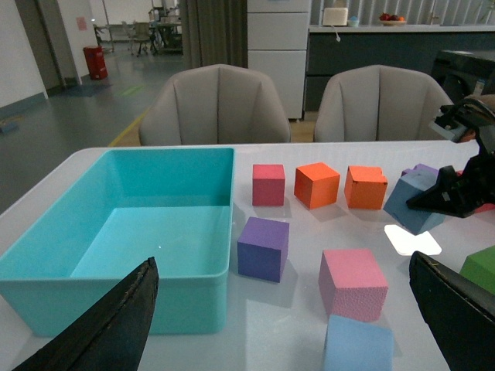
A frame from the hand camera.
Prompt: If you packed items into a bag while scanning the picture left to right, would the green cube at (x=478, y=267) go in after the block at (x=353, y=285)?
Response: yes

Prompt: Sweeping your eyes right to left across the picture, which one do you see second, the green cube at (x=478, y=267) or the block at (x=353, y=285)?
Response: the block

